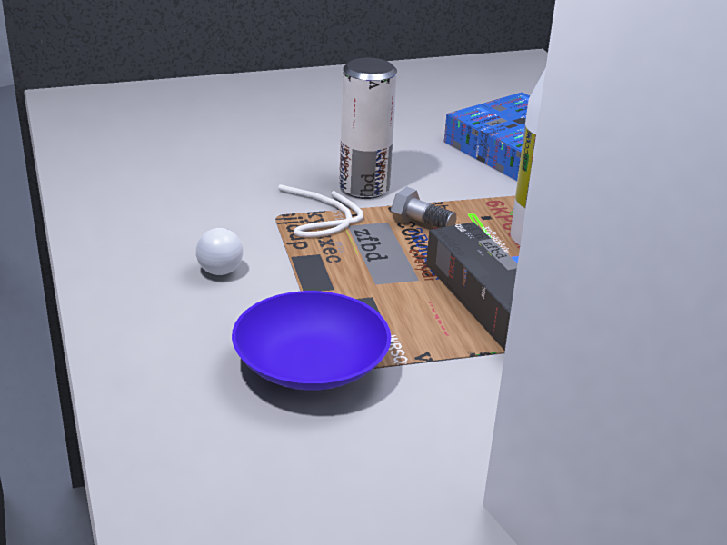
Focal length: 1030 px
The photo places the bowl near (311,339) at a depth of 82.8 cm.
From where the picture was taken, the bolt near (420,210) is about 98.6 cm away.
The range from the camera to point (493,290) is 83.9 cm.
Of point (144,75) and the can near (367,127), the one nearer the lens is the can near (367,127).
From where the picture was taken, point (110,78) is about 127.8 cm away.
Point (249,5) has a depth from the camera of 128.8 cm.
